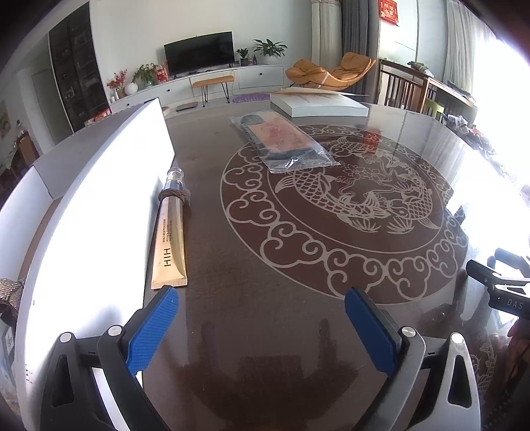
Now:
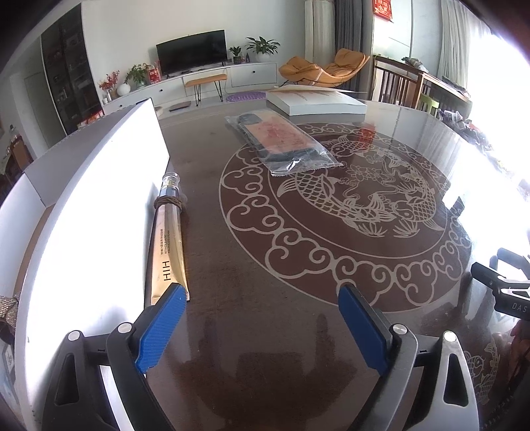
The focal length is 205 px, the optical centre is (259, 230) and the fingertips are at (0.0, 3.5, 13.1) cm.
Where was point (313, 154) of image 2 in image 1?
[312, 154]
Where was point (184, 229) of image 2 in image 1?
[186, 220]
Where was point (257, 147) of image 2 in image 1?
[258, 146]
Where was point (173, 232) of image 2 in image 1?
[175, 222]
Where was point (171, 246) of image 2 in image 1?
[173, 234]
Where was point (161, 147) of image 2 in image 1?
[167, 144]
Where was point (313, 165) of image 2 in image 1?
[311, 164]
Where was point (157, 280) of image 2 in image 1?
[158, 265]
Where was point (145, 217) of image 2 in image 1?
[149, 208]
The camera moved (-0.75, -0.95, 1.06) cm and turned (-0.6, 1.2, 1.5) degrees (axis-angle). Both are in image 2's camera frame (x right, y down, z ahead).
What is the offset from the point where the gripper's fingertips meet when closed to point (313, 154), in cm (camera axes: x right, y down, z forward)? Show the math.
In image 1: (312, 154)
Lens distortion: small
Without the rotation = (312, 154) rotated by (0.6, -1.2, -1.5) degrees = (306, 151)
Parallax in x = 306 - 313 = -7 px, too small to triangulate
Estimated depth ≈ 24.6 cm
Right of the camera ≈ 7.0 cm
Down from the camera ≈ -9.8 cm
Offset = (right, down, depth) - fingertips = (7.0, -9.8, 24.6) - (0.0, 3.5, 13.1) = (7.0, -13.3, 11.5) cm
Between the fingers? no
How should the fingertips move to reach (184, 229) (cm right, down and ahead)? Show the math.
In image 1: (186, 220)
Lens distortion: small
Without the rotation = (186, 220) rotated by (0.6, -1.2, -1.5) degrees = (181, 220)
Parallax in y = 220 - 229 = -9 px, too small to triangulate
Estimated depth ≈ 19.5 cm
Right of the camera ≈ -7.5 cm
Down from the camera ≈ -0.1 cm
Offset = (right, down, depth) - fingertips = (-7.5, -0.1, 19.5) - (0.0, 3.5, 13.1) = (-7.5, -3.6, 6.4) cm
Between the fingers? no
